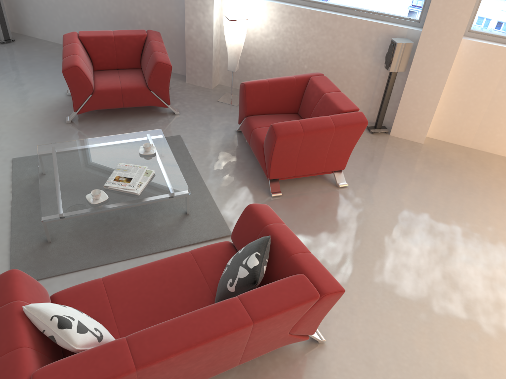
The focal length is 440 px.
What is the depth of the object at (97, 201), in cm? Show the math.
Edges: (87, 200), (107, 194)
True span ≈ 16.4 cm
Span in the image = √((107 − 87)² + (200 − 194)²) = 21 px
Depth = focal length × true span ÷ span in the image = 440 × 16.4 ÷ 21 = 343.6 cm
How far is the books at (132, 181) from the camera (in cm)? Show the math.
Edges: (104, 186), (154, 171)
True span ≈ 45.4 cm
Span in the image = √((154 − 104)² + (186 − 171)²) = 52 px
Depth = focal length × true span ÷ span in the image = 440 × 45.4 ÷ 52 = 384.2 cm
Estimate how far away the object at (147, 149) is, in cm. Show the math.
Edges: (139, 149), (155, 149)
True span ≈ 15.5 cm
Span in the image = 155 − 139 = 16 px
Depth = focal length × true span ÷ span in the image = 440 × 15.5 ÷ 16 = 426.2 cm
